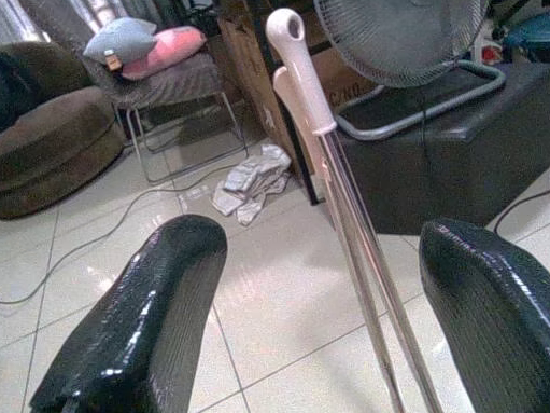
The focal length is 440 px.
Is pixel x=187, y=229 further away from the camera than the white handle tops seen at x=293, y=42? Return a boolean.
False
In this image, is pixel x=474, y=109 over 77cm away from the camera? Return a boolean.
True
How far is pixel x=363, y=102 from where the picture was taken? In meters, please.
1.16
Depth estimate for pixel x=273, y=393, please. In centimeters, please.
95
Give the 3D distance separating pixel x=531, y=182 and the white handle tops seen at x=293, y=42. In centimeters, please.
105
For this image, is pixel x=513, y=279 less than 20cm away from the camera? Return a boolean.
True
